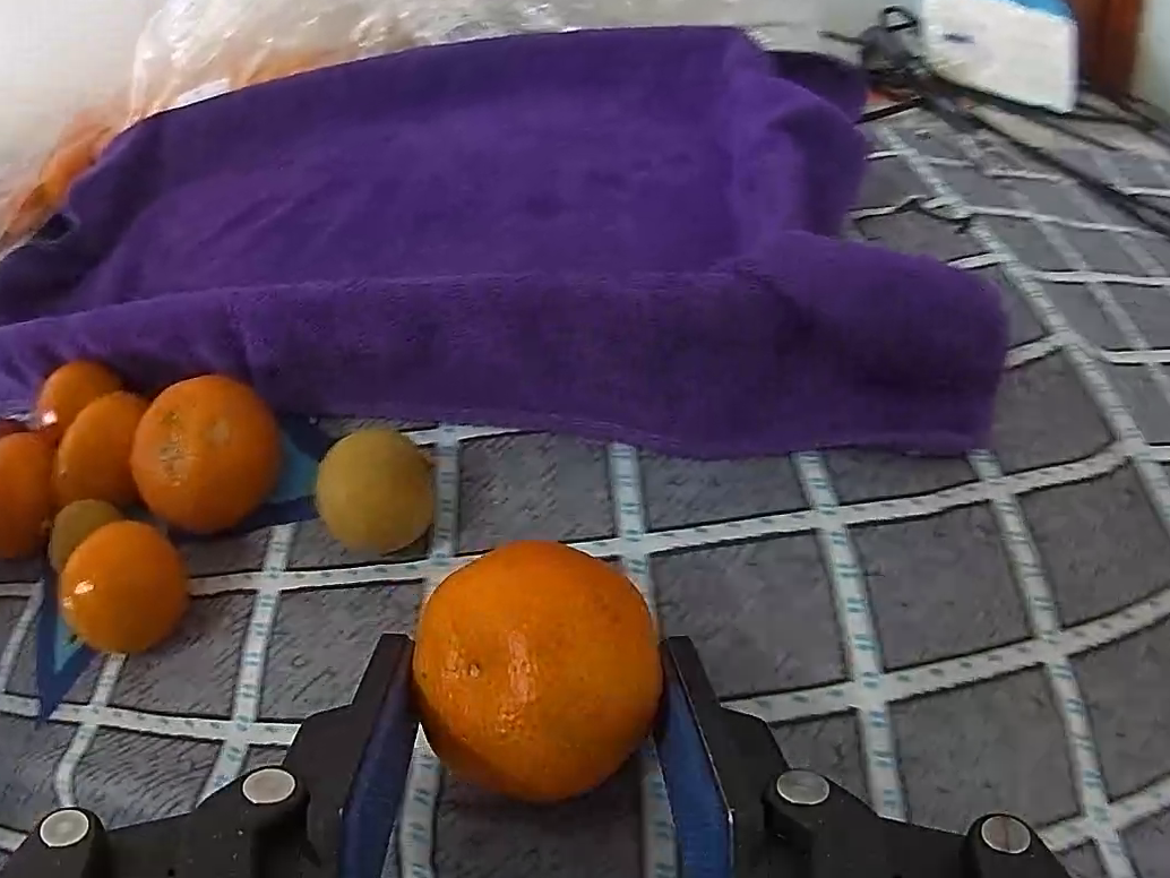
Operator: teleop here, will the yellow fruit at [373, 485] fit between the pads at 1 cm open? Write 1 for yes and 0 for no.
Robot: 0
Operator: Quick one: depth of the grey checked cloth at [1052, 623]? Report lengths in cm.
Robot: about 11.2 cm
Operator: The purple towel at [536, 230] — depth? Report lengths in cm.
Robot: about 22.0 cm
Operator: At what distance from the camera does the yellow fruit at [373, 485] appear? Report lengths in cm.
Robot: about 14.5 cm
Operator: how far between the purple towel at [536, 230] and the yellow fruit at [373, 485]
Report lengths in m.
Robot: about 0.117 m
